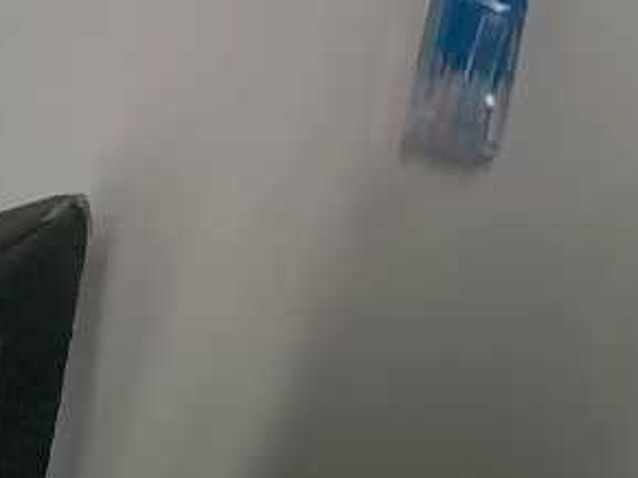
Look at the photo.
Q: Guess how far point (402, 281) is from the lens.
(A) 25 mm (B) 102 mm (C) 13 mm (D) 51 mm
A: (B) 102 mm
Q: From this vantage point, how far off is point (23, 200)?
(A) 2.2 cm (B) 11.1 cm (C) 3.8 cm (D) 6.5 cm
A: (B) 11.1 cm
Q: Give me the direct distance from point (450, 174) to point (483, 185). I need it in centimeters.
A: 0.4 cm.
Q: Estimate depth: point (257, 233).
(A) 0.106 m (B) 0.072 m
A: (A) 0.106 m
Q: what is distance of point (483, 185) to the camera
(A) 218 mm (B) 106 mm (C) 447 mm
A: (B) 106 mm
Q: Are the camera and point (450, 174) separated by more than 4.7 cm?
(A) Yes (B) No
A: (A) Yes
